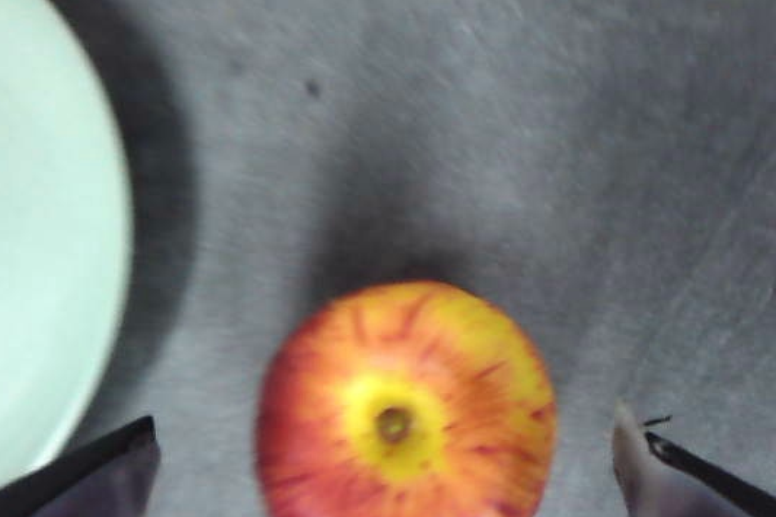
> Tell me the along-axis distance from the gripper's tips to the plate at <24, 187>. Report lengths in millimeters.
78 millimeters more.
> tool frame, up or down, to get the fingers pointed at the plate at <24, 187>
It's up in the gripper's frame.
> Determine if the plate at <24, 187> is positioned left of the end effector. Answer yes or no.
yes
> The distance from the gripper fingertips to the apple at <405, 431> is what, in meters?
Something like 0.005 meters.
